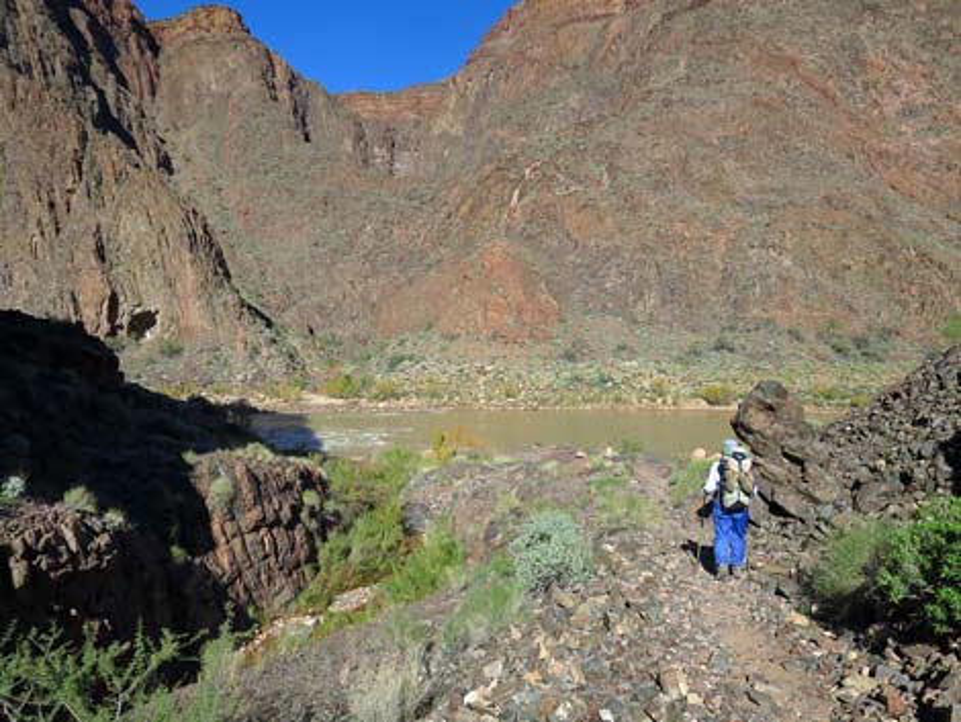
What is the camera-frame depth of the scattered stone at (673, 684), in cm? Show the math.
Opposite edges: (673, 665), (673, 698)
Real span across the view ≈ 20.2 cm
Apparent span = 698 - 665 = 33 px
Focal length ≈ 710 px
Distance = focal length × real span / apparent span = 710 × 20.2 / 33 = 434.6 cm
